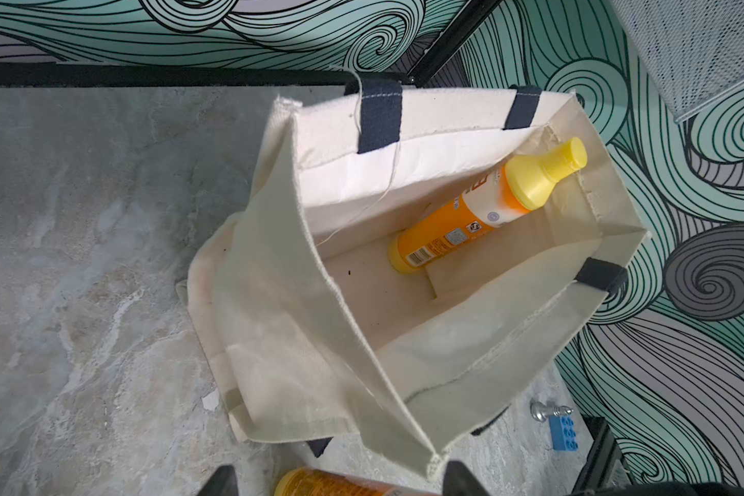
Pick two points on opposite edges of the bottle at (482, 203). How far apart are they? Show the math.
Actual size ≈ 24.1 cm
Endpoints: (388, 252), (585, 151)
Apparent size = √((585 - 388)² + (252 - 151)²) = 221 px
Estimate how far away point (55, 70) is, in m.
0.34
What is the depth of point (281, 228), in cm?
13.8
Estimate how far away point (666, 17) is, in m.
0.42
